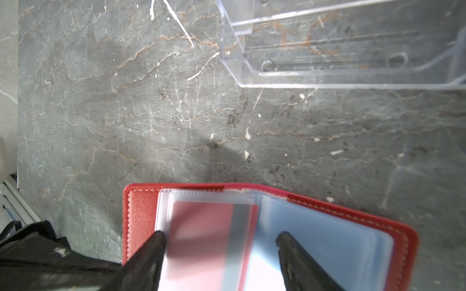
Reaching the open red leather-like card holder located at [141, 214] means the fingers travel 4.5 centimetres to the left, 1.4 centimetres up and 0.5 centimetres forward.
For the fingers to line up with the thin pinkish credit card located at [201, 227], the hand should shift 1.0 centimetres to the left.
